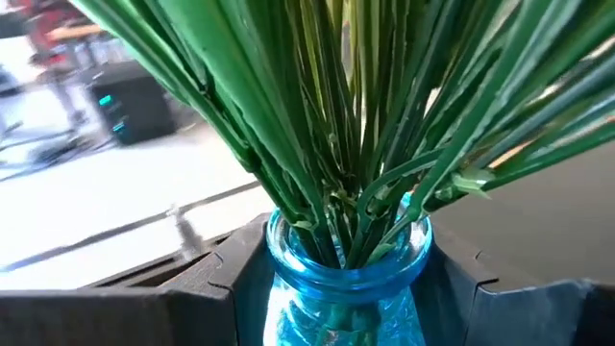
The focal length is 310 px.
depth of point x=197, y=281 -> 0.061 meters.
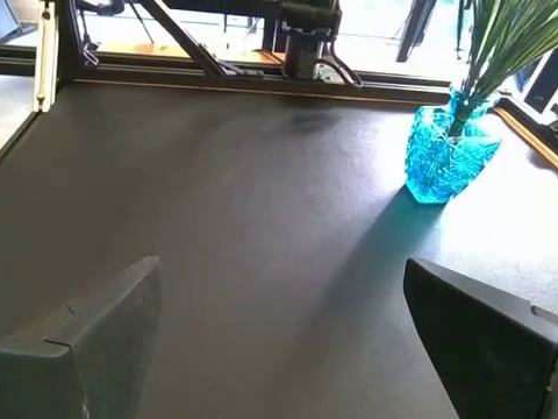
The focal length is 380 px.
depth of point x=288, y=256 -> 0.351 meters.
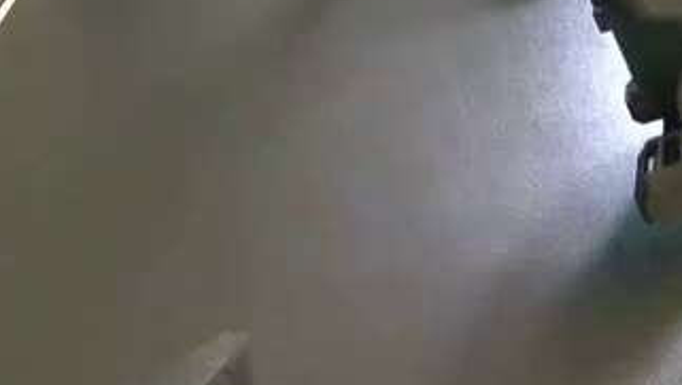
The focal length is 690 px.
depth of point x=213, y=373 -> 0.089 meters.
